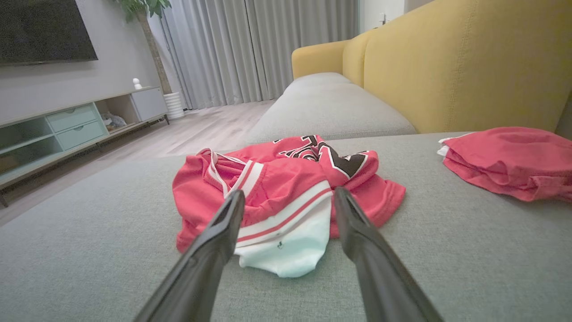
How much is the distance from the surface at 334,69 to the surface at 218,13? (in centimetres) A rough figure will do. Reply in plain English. The vector from the surface at 334,69 to the surface at 218,13 has a length of 209 cm.
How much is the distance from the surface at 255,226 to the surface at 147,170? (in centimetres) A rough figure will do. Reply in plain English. The vector from the surface at 255,226 to the surface at 147,170 has a length of 39 cm.
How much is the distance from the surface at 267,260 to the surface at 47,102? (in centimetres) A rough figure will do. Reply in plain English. The vector from the surface at 267,260 to the surface at 47,102 has a length of 286 cm.
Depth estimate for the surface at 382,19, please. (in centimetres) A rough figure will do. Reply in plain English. From the viewpoint of this photo, the surface at 382,19 is 198 cm away.
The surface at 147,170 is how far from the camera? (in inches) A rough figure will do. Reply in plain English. The surface at 147,170 appears at a camera distance of 19 in.
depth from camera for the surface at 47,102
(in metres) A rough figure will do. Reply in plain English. From the lens, the surface at 47,102 is about 1.90 m away.
